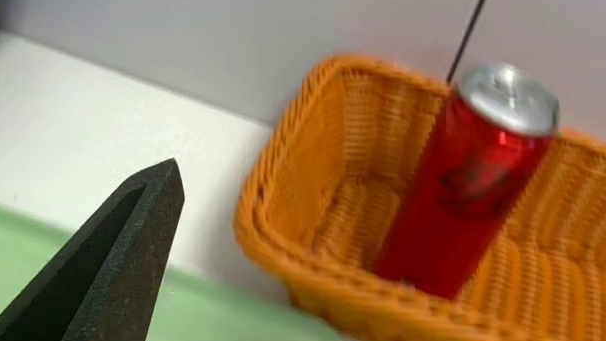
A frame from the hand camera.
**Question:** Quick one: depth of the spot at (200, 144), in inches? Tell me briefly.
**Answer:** Relative to the camera, the spot at (200, 144) sits at a depth of 19 in.

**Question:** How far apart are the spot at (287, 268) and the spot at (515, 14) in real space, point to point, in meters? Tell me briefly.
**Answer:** distance from the spot at (287, 268) to the spot at (515, 14) is roughly 0.22 m

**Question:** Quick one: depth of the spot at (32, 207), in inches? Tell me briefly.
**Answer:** Looking through the camera, the spot at (32, 207) is about 16 in away.

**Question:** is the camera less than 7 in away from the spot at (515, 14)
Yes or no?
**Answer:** No

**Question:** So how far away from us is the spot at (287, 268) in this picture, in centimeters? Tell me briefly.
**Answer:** Along the camera's viewing axis, the spot at (287, 268) is 30 cm out.

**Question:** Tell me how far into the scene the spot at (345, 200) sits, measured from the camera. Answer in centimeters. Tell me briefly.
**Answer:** Looking through the camera, the spot at (345, 200) is about 45 cm away.

